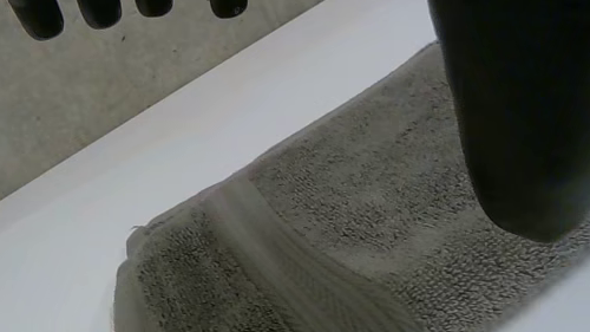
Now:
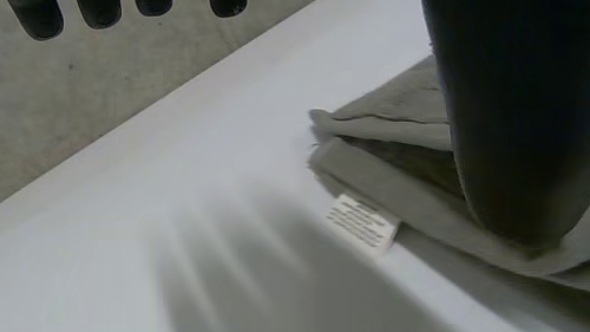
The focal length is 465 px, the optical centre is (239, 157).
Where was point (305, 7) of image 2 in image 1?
out of view
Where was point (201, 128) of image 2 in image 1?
[259, 94]
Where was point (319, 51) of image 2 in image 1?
[368, 26]
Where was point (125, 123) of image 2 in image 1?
[172, 94]
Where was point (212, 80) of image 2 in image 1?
[259, 55]
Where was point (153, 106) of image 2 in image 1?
[200, 79]
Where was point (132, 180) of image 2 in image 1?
[197, 140]
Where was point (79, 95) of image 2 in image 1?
[130, 66]
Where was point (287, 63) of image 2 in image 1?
[337, 37]
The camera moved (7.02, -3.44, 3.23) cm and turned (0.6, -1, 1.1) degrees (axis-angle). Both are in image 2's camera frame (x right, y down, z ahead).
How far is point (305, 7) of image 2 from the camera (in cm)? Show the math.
Same point in image 1: out of view, so can't triangulate
Estimated depth ~ 68.3 cm
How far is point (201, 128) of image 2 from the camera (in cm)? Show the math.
Same point in image 1: (259, 94)
Lens distortion: small
Corrected for the turn = (259, 94) rotated by (-0.6, 1, -1.1) degrees = (266, 98)
Disparity in x = 266 - 201 = 65 px
Pixels from centre = 266 - 239 = 27 px
Depth = (focal length * move right - pixels from centre * move ahead) / disparity = (465 * 7.02 - 27 * 3.23) / 65 = (3264.3 - 87.21) / 65 = 3177.09 / 65 = 48.9 cm
